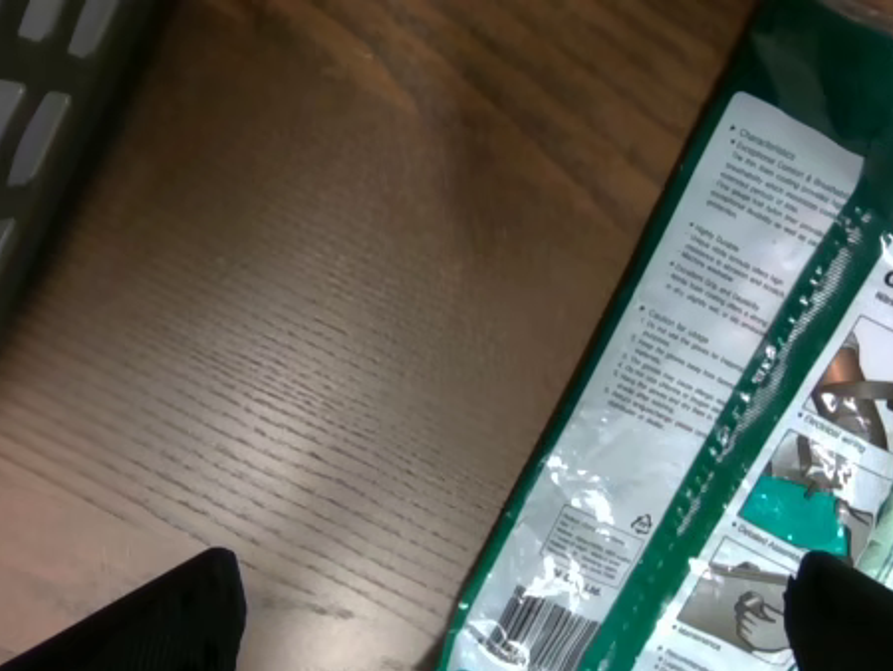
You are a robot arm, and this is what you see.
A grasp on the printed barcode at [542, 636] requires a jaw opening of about 36mm.
